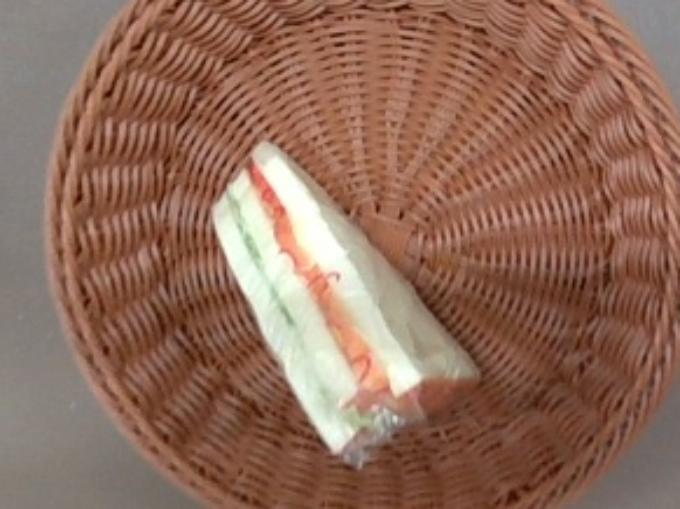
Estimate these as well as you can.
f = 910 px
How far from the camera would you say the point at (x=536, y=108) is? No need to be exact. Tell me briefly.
Somewhere near 43 cm.

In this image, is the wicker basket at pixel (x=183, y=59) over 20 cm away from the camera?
Yes

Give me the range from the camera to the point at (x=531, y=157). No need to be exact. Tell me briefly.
Depth: 43 cm.

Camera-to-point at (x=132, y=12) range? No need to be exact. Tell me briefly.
Somewhere near 41 cm.

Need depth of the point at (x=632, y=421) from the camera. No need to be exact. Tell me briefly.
Around 40 cm.

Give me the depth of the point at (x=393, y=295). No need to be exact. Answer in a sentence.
The depth is 38 cm.

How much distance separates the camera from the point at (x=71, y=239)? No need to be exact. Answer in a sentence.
That's 43 cm.

